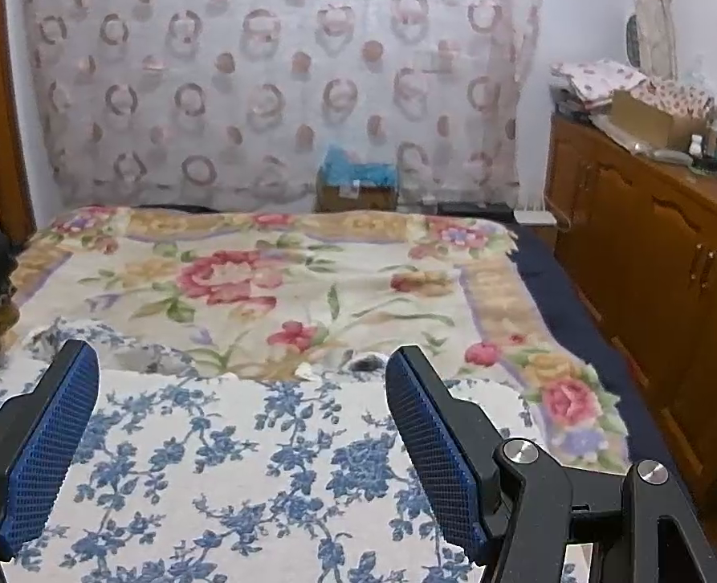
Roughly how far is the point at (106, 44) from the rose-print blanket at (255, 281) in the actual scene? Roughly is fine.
142 centimetres

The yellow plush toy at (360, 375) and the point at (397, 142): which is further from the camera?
not found

